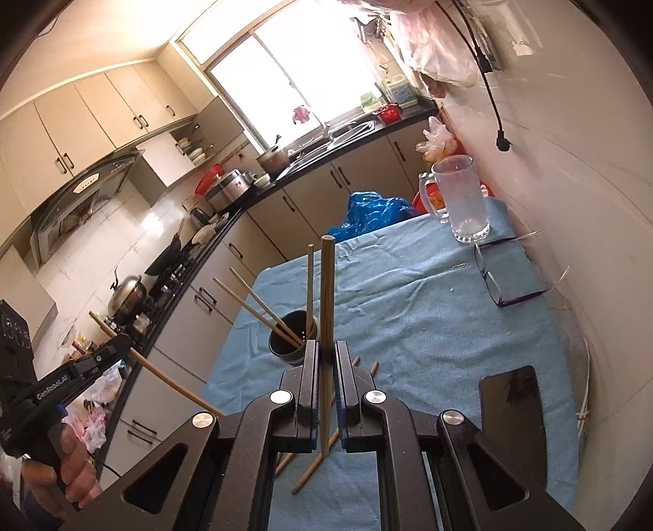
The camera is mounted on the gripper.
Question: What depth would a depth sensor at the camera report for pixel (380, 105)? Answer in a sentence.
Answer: It's about 1.455 m away.

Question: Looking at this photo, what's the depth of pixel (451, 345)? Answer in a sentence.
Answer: I'd say 0.307 m.

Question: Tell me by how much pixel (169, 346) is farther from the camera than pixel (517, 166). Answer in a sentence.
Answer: I'd say 0.566 m.

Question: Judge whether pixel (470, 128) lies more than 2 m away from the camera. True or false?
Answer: False

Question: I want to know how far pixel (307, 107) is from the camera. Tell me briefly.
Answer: Around 1.416 m.

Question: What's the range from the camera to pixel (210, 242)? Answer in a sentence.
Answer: The camera is 1.393 m from pixel (210, 242).

